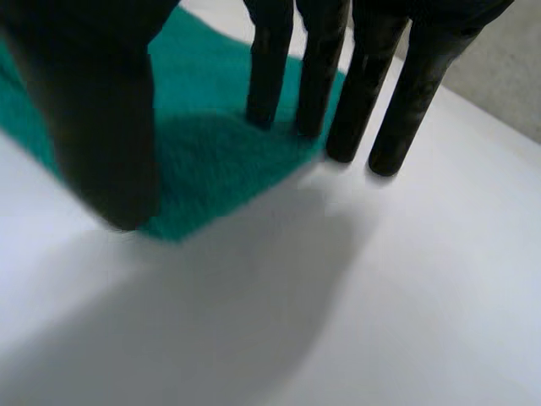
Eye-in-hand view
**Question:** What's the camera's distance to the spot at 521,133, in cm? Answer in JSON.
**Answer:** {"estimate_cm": 55.0}

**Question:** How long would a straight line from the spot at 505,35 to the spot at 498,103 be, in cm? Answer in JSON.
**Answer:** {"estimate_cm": 10.4}

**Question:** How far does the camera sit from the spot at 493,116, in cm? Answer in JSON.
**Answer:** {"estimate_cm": 56.4}

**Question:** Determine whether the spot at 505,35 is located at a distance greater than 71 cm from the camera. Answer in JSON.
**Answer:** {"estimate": false}

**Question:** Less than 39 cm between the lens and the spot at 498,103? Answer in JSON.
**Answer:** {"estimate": false}

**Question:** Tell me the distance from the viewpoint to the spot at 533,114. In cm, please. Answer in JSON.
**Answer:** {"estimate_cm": 53.6}

